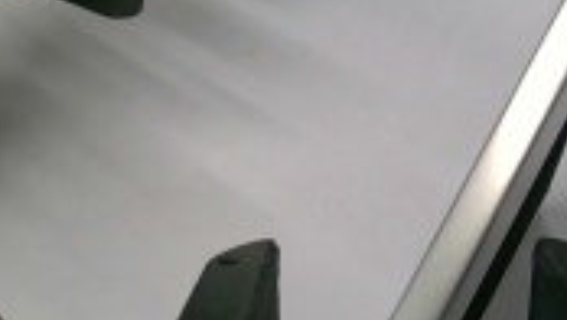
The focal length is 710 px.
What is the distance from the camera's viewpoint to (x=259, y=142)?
31.8 centimetres

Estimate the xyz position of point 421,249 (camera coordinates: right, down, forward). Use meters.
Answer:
(0.052, 0.034, 0.263)

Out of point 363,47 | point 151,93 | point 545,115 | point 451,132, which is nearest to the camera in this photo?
point 545,115

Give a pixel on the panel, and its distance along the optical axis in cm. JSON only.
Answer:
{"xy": [470, 259], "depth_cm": 8.0}

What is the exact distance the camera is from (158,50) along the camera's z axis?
1.209 feet

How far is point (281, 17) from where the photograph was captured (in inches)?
13.45

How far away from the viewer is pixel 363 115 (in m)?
0.30

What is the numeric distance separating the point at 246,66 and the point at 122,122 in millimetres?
69

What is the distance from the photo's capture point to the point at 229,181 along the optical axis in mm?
316

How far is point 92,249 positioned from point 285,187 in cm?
9.9

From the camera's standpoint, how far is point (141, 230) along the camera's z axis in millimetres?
326

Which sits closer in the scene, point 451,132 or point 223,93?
point 451,132

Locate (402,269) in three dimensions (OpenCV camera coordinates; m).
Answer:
(0.045, 0.041, 0.263)

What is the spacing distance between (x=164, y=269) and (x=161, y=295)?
0.01 metres

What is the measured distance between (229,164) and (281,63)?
52mm

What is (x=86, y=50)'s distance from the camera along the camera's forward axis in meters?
0.39

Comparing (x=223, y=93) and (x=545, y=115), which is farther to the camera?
(x=223, y=93)

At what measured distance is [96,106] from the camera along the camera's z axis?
0.37 m
